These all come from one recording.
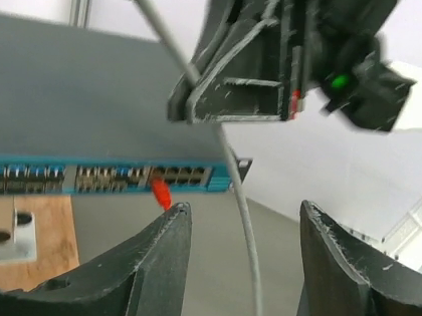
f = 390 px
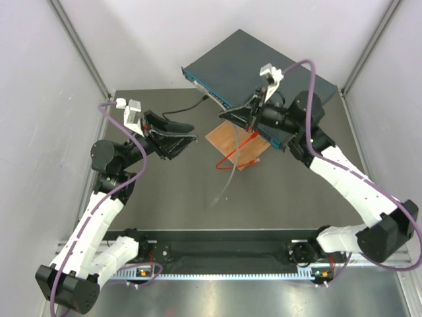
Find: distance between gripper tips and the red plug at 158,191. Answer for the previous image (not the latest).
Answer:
9.1 in
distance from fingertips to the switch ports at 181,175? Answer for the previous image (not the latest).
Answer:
9.9 in
